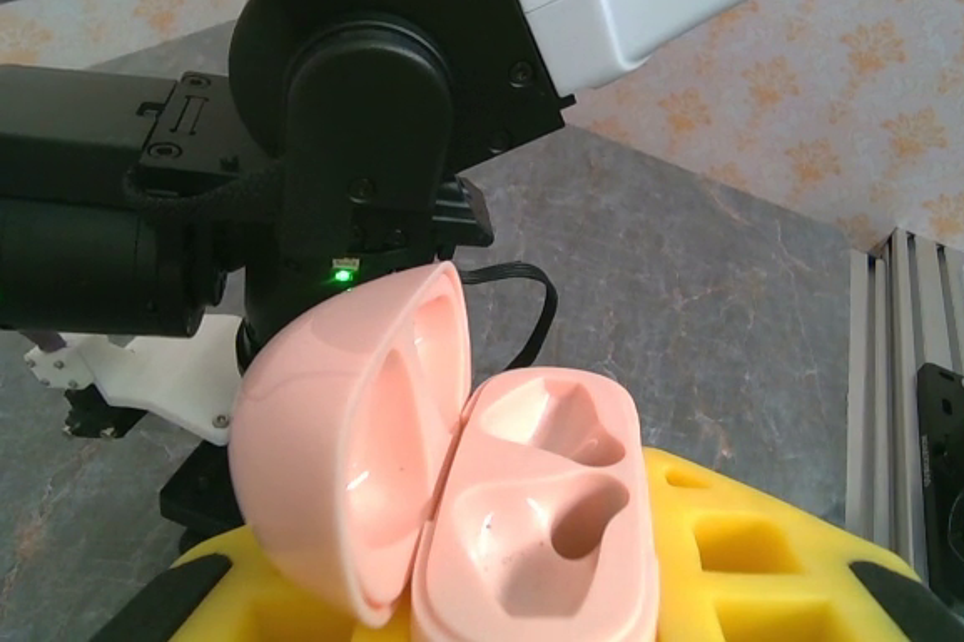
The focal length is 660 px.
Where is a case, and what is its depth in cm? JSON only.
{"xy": [503, 510], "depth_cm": 6.4}
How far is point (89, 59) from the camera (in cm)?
60.5
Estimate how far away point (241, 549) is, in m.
0.07
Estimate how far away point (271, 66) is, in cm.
13.5
